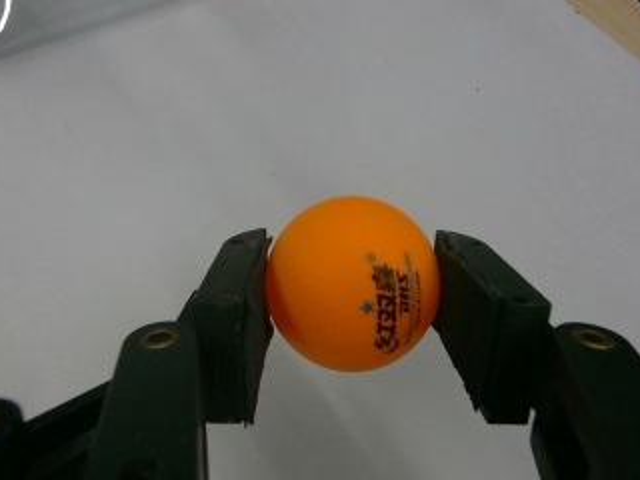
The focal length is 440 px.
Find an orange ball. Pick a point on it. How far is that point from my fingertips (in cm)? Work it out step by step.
Where the fingertips would meet: at (349, 264), depth ≈ 11.2 cm
Orange ball: at (353, 273), depth ≈ 7.7 cm
Ahead = object depth - fingertip depth = 7.7 - 11.2 = -3.5 cm
Right of the fingertips ≈ -0.2 cm
Down from the fingertips ≈ -0.1 cm
Straight-line distance = sqrt(ahead^2 + right^2 + down^2) = sqrt((-3.5)^2 + (-0.2)^2 + (-0.1)^2) = 3.5 cm
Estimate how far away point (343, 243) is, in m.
0.080
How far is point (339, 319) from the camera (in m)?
0.077
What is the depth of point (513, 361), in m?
0.073
